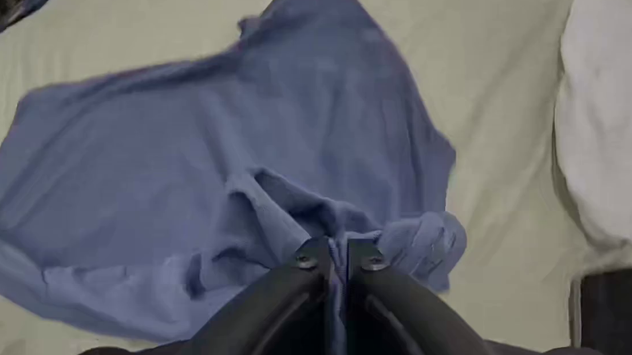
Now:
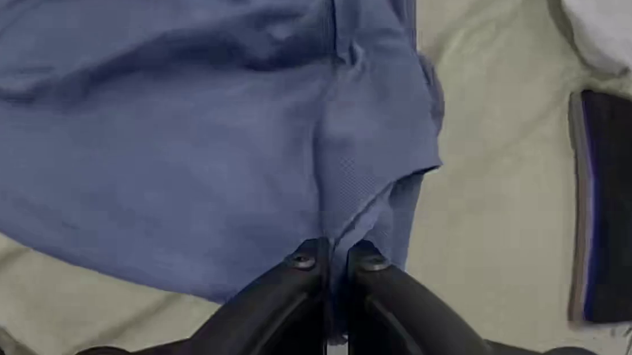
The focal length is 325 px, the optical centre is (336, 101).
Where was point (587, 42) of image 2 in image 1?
[593, 220]
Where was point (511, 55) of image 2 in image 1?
[516, 255]
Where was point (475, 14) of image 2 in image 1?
[481, 215]
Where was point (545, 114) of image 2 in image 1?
[545, 310]
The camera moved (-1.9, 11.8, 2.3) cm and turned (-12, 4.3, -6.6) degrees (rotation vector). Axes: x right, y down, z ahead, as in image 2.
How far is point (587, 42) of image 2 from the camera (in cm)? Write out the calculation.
In image 1: (593, 220)
Lens distortion: too large to triangulate
Depth ≈ 20.3 cm
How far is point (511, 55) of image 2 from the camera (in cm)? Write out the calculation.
In image 1: (516, 255)
Lens distortion: too large to triangulate
Depth ≈ 21.2 cm
